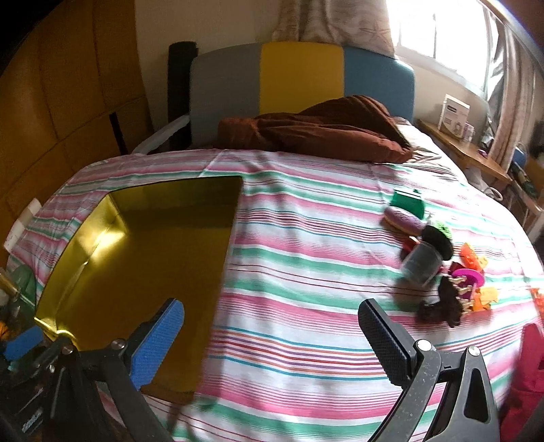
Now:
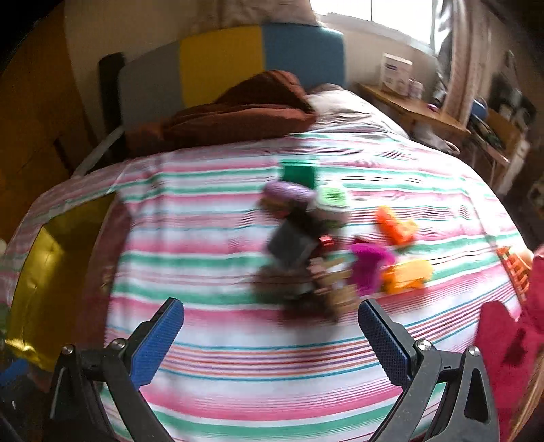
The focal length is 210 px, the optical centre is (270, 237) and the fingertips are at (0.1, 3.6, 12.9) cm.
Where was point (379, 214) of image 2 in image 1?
[463, 249]
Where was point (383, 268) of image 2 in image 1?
[475, 289]
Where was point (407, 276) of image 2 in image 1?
[485, 298]
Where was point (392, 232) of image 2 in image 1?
[472, 264]
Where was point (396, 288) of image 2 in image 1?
[479, 305]
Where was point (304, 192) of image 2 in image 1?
[420, 221]
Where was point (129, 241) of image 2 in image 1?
[250, 234]
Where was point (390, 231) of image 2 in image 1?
[470, 263]
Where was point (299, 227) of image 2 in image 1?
[439, 250]
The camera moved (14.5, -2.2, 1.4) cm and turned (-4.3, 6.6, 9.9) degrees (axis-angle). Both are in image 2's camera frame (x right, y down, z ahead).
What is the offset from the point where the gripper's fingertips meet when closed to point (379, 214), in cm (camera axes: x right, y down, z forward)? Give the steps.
Same point in image 1: (463, 249)
Lens distortion: too large to triangulate
Estimated depth ≈ 25.8 cm
Right of the camera ≈ 14.9 cm
Down from the camera ≈ -3.1 cm
From the fingertips = (right, down, depth) − fingertips = (14.9, -3.1, 25.8) − (0.1, 3.6, 12.9) = (14.8, -6.7, 12.9) cm
Between the fingers? no
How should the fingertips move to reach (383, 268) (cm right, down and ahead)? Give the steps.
Same point in image 1: (475, 289)
Lens distortion: too large to triangulate
Estimated depth ≈ 19.3 cm
Right of the camera ≈ 11.7 cm
Down from the camera ≈ 3.2 cm
From the fingertips = (right, down, depth) − fingertips = (11.7, 3.2, 19.3) − (0.1, 3.6, 12.9) = (11.6, -0.4, 6.4) cm
Between the fingers? no
